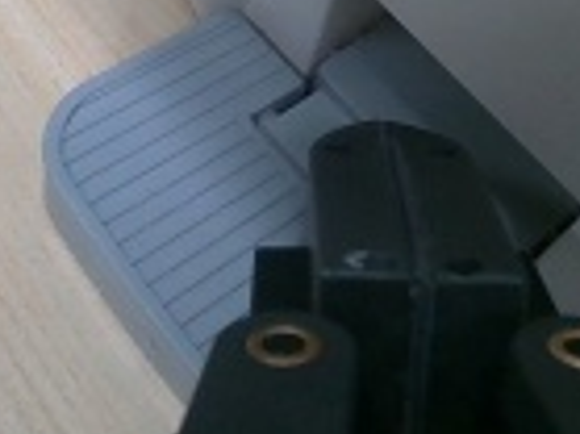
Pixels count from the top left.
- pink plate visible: False
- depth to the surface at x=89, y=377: 110 millimetres
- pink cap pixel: Pink cap not visible
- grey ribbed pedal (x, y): x=168, y=181
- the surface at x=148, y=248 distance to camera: 109 millimetres
